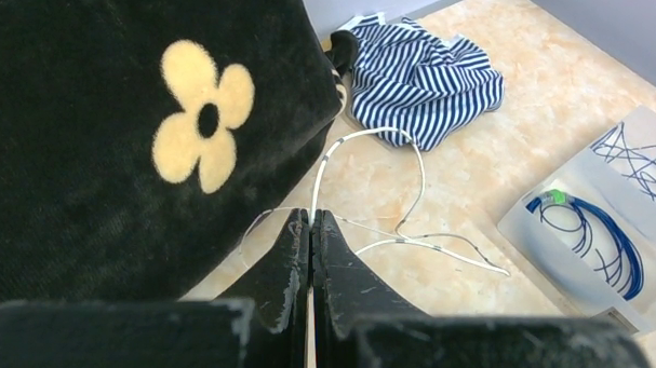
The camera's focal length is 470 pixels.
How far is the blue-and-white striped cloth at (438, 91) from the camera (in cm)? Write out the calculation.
True size ≈ 19.4 cm
Edge pixels: (355, 65), (493, 109)
Size in pixels = √((493 − 355)² + (109 − 65)²) = 145 px
Depth = focal length × true size ÷ size in pixels = 470 × 19.4 ÷ 145 = 62.9 cm
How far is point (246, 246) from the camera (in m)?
0.484
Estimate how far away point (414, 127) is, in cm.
58.3
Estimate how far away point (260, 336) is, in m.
0.041
